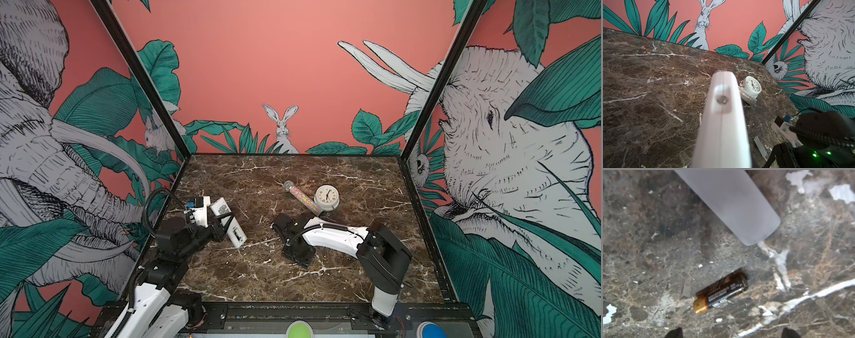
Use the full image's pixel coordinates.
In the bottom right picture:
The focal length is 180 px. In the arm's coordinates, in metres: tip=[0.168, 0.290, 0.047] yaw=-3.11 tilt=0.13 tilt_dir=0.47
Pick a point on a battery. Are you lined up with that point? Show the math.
Battery: pixel (720, 292)
Spot straight below the gripper: (734, 295)
Gap right in the image: about -0.010 m
Gap up in the image: about -0.001 m
Image right, in the arm's axes = (cos(yaw), sin(yaw)) = (cos(-3.11), sin(-3.11)) = (-1.000, -0.032)
Image up, in the arm's axes = (-sin(yaw), cos(yaw)) = (0.032, -1.000)
Move = gap right * image right + gap up * image up = -0.010 * (-1.000, -0.032) + (-0.001) * (0.032, -1.000) = (0.010, 0.001) m
Goal = tip + move = (0.168, 0.290) + (0.010, 0.001) = (0.178, 0.291) m
Distance to move = sqrt(0.010^2 + 0.001^2) = 0.010 m
Lined up (within 0.02 m)? 0.010 < 0.02, so yes
